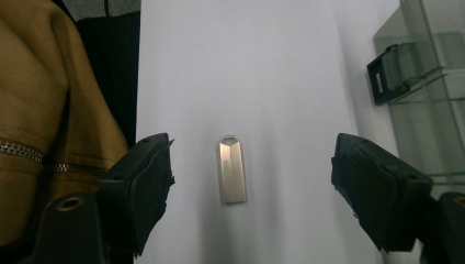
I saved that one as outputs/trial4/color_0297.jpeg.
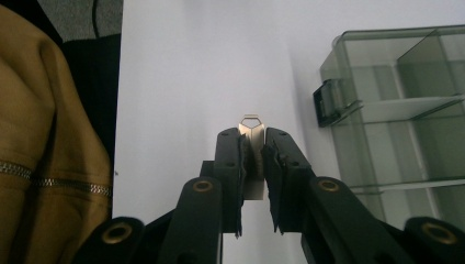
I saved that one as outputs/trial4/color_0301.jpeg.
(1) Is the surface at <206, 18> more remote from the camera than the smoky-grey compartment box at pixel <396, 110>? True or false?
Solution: true
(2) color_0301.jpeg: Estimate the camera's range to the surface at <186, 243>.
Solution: 46mm
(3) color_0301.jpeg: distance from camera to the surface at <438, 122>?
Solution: 156mm
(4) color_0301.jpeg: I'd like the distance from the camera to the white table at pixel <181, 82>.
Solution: 182mm
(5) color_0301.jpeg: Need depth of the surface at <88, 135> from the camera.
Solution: 213mm
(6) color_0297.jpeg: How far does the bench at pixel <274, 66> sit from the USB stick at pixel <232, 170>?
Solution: 72mm
